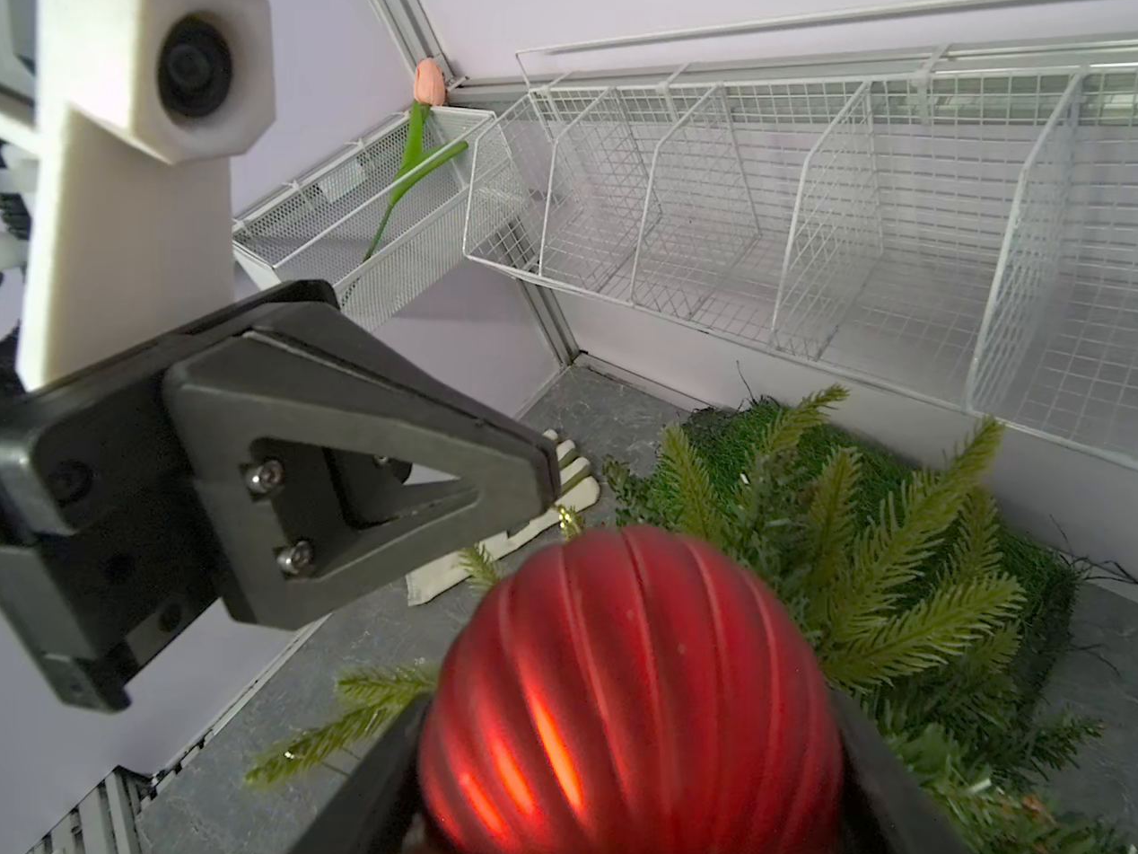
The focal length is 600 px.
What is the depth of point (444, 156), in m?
0.649
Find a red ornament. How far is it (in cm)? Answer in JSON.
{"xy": [630, 754], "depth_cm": 6.4}
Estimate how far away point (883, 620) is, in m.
0.223
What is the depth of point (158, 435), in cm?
12.3
